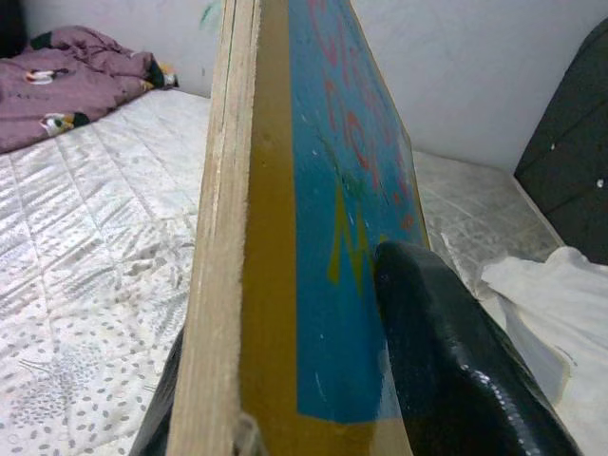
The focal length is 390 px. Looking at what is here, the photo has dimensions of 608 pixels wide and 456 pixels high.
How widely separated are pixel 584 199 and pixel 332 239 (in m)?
1.077

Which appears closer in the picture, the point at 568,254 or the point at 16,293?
the point at 16,293

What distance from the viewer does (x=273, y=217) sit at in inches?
2.77

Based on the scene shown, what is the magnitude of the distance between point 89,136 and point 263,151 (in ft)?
3.483

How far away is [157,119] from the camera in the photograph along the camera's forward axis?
1129 mm

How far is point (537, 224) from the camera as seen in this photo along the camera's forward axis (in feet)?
3.357

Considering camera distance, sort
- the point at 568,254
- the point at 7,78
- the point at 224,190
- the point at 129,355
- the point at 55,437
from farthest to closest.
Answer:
the point at 7,78 → the point at 568,254 → the point at 129,355 → the point at 55,437 → the point at 224,190

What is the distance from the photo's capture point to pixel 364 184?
0.124 meters

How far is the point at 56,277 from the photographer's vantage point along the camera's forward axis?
1.843ft

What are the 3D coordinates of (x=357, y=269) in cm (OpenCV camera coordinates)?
(1.2, 1.0, 9.3)

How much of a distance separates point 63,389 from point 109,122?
0.830 m

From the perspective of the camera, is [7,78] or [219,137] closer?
[219,137]

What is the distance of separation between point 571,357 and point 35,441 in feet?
1.959

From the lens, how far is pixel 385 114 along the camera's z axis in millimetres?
193

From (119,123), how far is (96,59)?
0.418m

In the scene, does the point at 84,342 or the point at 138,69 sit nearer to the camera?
the point at 84,342

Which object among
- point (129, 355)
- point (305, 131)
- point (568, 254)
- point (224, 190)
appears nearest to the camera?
point (224, 190)

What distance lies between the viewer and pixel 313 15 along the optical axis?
132 mm

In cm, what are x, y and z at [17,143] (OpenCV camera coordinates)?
(-64.0, -18.6, 84.3)

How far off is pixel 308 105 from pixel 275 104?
20 millimetres

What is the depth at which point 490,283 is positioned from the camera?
643 mm

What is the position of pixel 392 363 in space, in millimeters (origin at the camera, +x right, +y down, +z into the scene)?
(19, 29, 82)

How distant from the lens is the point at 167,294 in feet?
1.879
